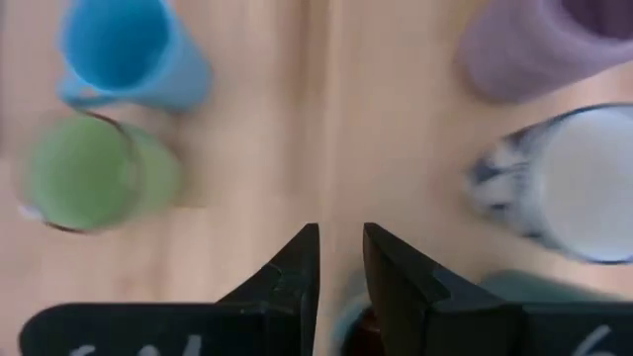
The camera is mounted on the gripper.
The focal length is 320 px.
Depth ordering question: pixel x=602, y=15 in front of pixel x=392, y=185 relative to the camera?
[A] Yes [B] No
A
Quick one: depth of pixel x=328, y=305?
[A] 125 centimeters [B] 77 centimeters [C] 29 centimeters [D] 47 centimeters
C
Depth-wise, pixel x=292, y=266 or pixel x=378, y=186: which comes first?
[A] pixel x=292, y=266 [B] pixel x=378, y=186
A
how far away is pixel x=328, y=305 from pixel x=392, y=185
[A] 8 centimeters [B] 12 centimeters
B
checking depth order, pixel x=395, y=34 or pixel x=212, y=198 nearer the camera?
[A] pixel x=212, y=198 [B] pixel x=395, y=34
B
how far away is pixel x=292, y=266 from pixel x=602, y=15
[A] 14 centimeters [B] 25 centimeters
B
